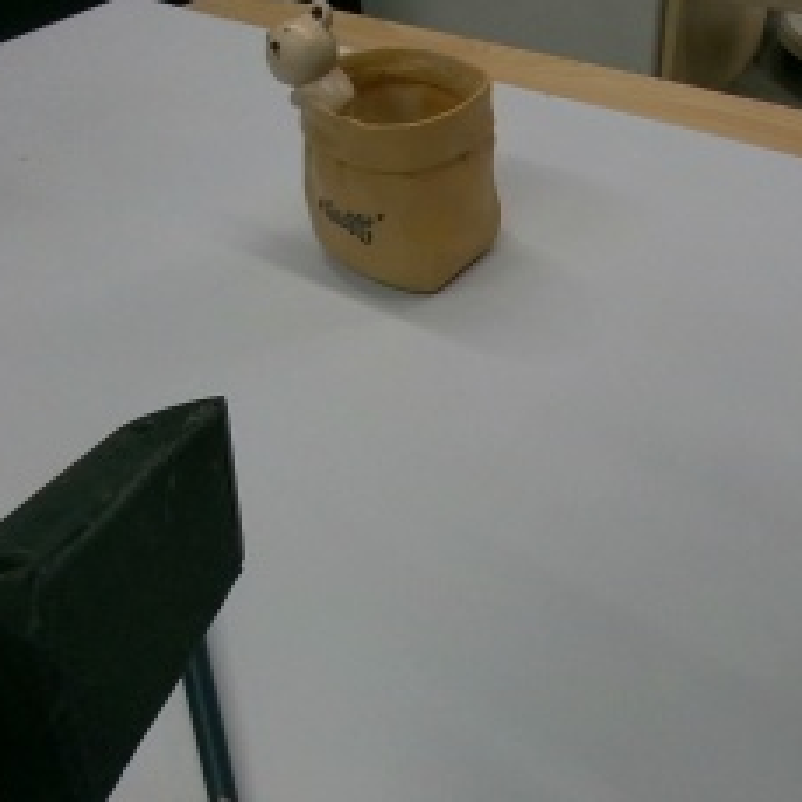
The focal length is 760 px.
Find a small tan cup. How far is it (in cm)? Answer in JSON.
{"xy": [401, 187], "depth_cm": 28.5}
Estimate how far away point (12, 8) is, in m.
1.003
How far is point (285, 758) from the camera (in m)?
0.190
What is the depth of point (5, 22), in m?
1.001
